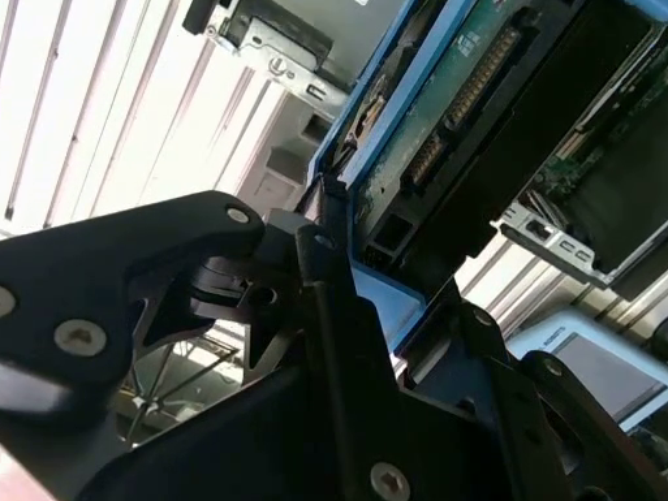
1. What depth would a depth sensor at the camera report for the point at (442, 484)?
roughly 3 inches
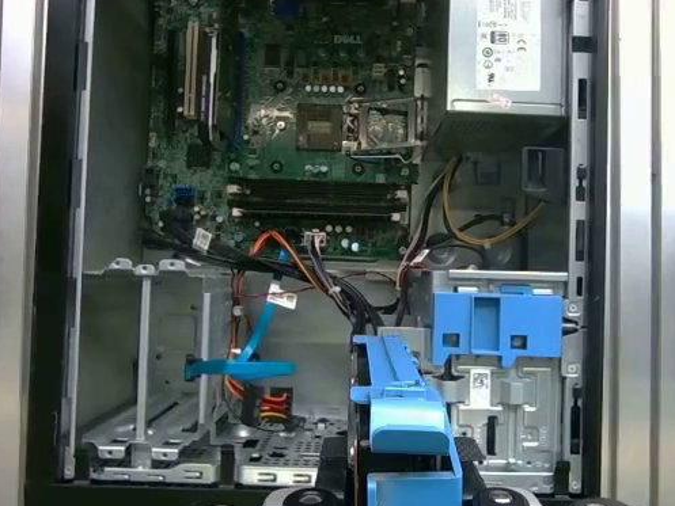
2. What depth would a depth sensor at the camera report for the point at (186, 202)?
roughly 19 inches
